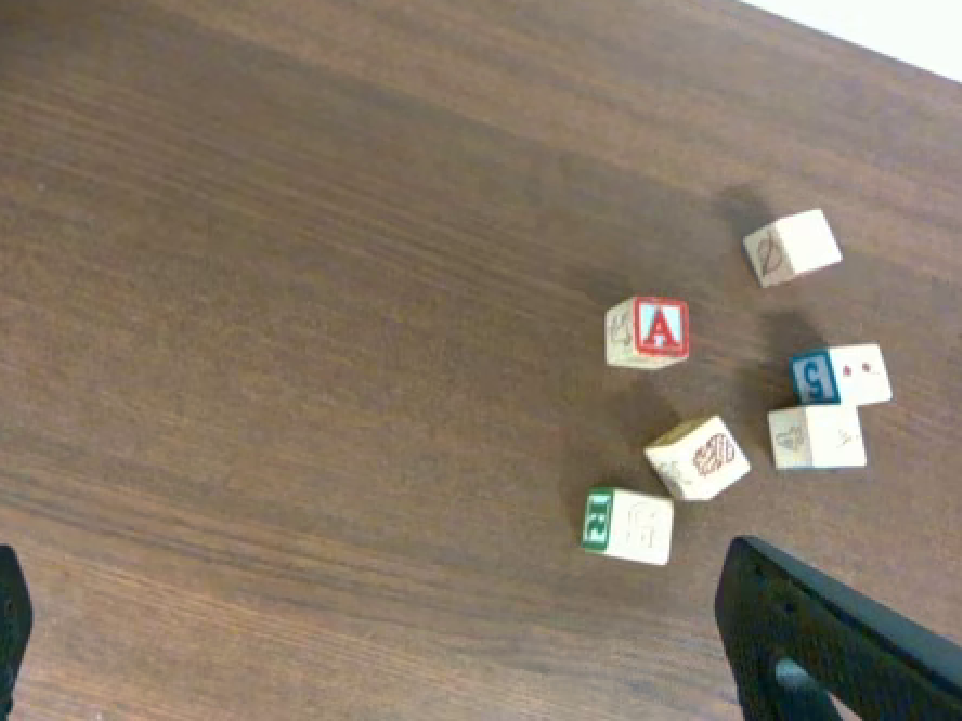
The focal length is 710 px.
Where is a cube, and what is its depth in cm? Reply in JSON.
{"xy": [696, 457], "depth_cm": 34.1}
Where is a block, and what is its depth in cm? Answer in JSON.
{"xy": [629, 518], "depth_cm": 32.8}
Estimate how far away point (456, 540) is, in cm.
34.3
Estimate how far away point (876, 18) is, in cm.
44.5
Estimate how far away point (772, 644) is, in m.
0.083
